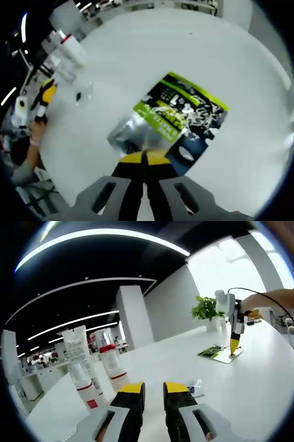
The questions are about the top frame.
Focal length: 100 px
Depth reading at the white bench @ x=138, y=56, in metres? Roughly 0.234 m
camera to the spot at pixel x=129, y=72 distance pls
[metres] Roughly 0.209 m
Determine whether the spot at pixel x=123, y=127 is located at a distance greater than 0.4 m from the camera. (yes/no) No
Tell me the distance between the spot at pixel x=228, y=125 and the white bench @ x=138, y=56. [metres] Roughly 0.264 m
What is the Euclidean distance between the spot at pixel x=123, y=127 and the spot at pixel x=111, y=120, in metres? Roughly 0.027 m
what is distance of the spot at pixel x=111, y=120 to the camera
[metres] Roughly 0.164 m
How much farther into the scene does the spot at pixel x=112, y=87 lie than the spot at pixel x=228, y=125, in metres? Roughly 0.070 m
How far does the spot at pixel x=138, y=94 lie from the point of view of this shot, in metres? Roughly 0.178 m
